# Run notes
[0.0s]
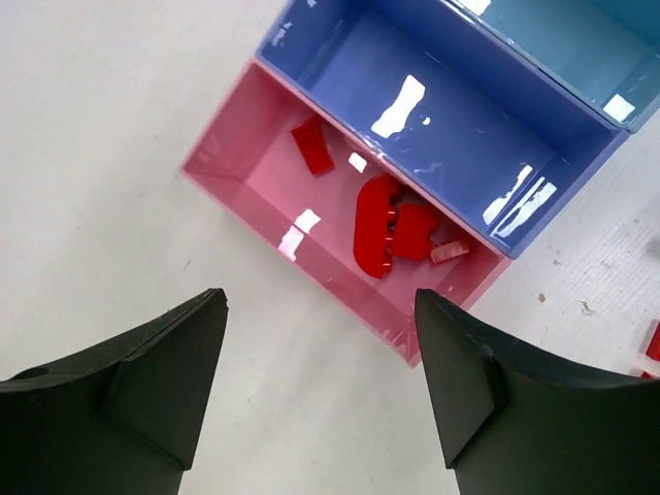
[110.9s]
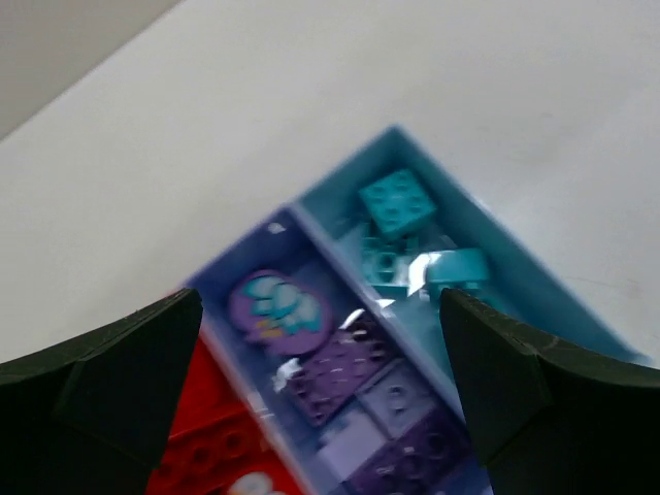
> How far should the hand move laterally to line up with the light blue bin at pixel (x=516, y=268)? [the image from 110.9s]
Right: 102 millimeters.
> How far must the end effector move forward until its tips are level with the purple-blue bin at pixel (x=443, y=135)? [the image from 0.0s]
138 millimeters.
